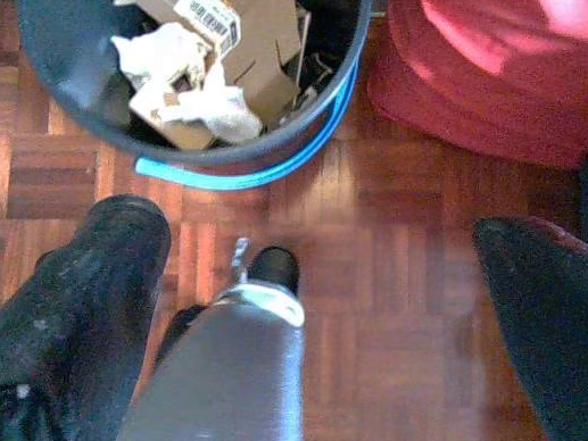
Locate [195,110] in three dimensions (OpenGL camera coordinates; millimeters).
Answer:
(-99, 110, -458)

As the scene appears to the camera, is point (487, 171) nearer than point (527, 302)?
No

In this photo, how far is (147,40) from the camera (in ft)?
1.704

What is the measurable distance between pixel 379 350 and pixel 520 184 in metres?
0.301

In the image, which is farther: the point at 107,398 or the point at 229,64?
the point at 229,64

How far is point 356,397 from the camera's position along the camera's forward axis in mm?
620

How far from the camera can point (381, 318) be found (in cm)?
62.3

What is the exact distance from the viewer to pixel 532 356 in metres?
0.081

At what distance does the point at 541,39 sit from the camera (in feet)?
1.015

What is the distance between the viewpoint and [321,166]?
634 mm

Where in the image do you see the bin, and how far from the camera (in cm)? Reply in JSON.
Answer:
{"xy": [66, 78], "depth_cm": 40.9}

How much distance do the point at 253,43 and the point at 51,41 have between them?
0.634ft

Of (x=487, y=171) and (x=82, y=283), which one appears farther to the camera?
(x=487, y=171)

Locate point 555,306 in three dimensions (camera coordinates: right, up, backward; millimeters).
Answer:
(43, -14, -73)

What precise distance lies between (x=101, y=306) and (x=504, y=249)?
0.073 m

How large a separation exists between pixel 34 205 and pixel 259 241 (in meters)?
0.323

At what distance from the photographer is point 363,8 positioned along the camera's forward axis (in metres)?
0.385

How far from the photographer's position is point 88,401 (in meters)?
0.066
